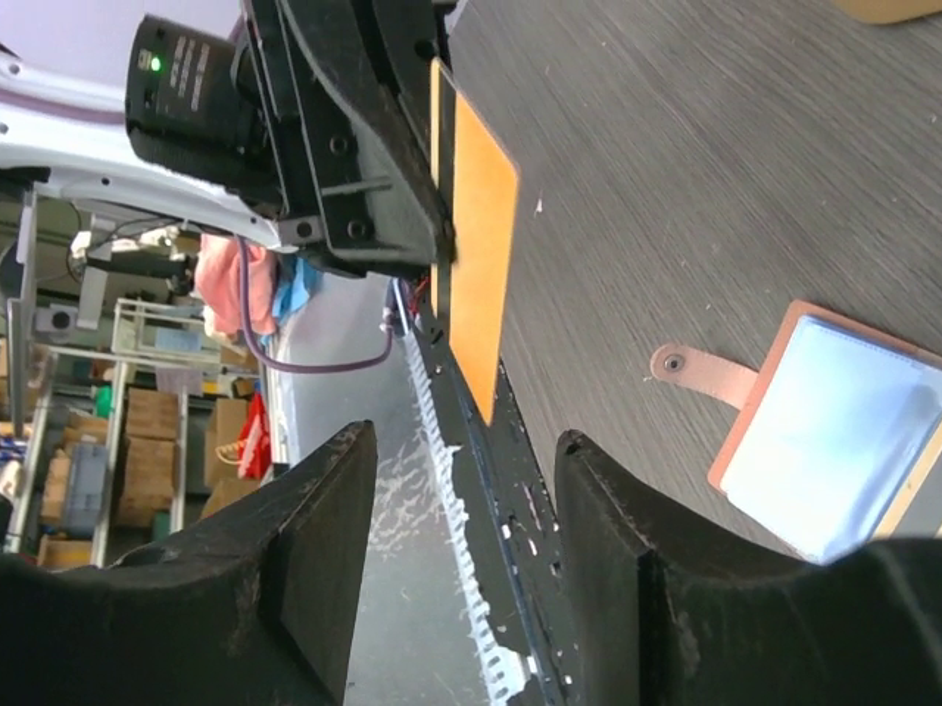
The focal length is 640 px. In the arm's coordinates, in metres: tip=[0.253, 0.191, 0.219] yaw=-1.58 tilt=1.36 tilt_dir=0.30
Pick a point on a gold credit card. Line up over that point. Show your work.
Gold credit card: at (473, 165)
Spot straight below the gripper: (875, 494)
Error right in the image ≈ 0.006 m, ignoring height (the point only appears left of the landing spot because of the viewpoint)
Error up in the image ≈ 0.071 m
Image right, in the arm's axes = (cos(yaw), sin(yaw)) = (cos(-1.58), sin(-1.58)) = (-0.009, -1.000)
Image up, in the arm's axes = (-sin(yaw), cos(yaw)) = (1.000, -0.009)
Move = error right * image right + error up * image up = 0.006 * (-0.009, -1.000) + 0.071 * (1.000, -0.009) = (0.071, -0.007) m
Goal = tip + move = (0.253, 0.191) + (0.071, -0.007) = (0.324, 0.184) m
Length of the move = sqrt(0.071^2 + (-0.007)^2) = 0.071 m
Lined up before moving (within 0.02 m)? 0.071 >= 0.02, so no
